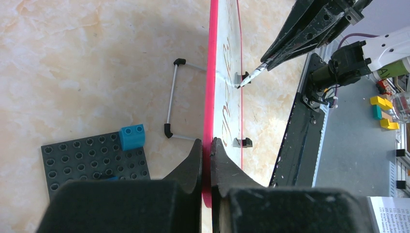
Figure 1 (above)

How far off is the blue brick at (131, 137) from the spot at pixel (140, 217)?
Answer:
approximately 28.6 cm
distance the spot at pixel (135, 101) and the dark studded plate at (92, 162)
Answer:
approximately 11.6 cm
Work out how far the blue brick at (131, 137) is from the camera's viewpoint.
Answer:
approximately 29.9 cm
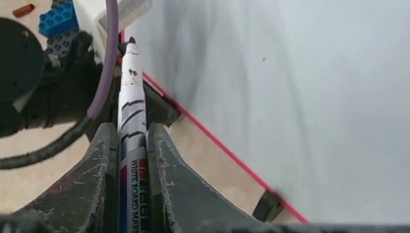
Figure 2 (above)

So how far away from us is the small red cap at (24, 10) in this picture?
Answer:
approximately 66.4 cm
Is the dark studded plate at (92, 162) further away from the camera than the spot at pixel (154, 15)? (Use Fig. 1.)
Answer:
no
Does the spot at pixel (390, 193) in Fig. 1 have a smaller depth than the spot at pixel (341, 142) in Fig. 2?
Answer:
no
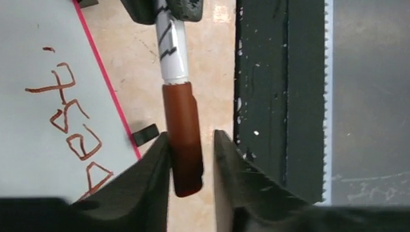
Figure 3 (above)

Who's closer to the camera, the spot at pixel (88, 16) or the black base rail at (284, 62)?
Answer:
the spot at pixel (88, 16)
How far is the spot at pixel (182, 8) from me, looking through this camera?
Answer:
approximately 10.8 cm
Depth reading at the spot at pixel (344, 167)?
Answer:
approximately 44.4 cm
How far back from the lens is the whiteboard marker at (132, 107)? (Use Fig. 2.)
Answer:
approximately 14.2 cm
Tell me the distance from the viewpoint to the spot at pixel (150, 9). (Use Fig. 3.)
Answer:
approximately 11.6 cm
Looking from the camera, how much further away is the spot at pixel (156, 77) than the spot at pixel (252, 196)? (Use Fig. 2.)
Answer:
approximately 6.4 cm
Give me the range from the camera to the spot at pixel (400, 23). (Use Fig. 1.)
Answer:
approximately 68.3 cm
